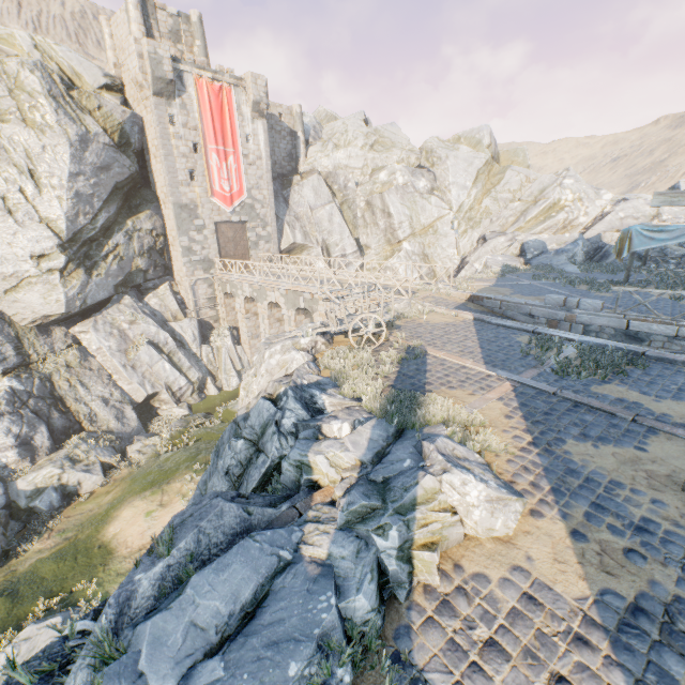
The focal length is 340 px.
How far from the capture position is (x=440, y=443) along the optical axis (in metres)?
5.35

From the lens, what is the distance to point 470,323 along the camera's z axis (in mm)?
13094

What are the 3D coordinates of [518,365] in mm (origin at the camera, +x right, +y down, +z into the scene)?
(4811, 629, 9359)

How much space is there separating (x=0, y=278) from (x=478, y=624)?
87.3 feet

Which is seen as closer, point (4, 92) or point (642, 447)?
point (642, 447)

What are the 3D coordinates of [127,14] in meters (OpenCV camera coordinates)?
(-15.42, -23.57, 24.61)

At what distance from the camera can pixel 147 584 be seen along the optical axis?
3758 mm

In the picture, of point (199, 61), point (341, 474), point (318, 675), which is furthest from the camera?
point (199, 61)

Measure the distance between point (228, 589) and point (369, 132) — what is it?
140ft

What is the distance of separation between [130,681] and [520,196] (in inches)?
1579

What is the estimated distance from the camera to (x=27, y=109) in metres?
19.1

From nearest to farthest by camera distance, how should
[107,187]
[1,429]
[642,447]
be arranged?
[642,447] → [1,429] → [107,187]

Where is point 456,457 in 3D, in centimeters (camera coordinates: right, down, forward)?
(173, 175, 520)

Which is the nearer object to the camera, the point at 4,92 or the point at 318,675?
the point at 318,675

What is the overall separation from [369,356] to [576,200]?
29200 millimetres

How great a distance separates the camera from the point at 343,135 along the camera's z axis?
36250 millimetres

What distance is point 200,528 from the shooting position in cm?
436

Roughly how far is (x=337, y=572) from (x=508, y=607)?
184 centimetres

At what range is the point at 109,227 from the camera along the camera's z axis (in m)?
22.7

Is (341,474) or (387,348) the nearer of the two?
(341,474)

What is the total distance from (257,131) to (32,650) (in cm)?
3207

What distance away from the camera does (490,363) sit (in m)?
9.55

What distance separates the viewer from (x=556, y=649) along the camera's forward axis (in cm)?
326
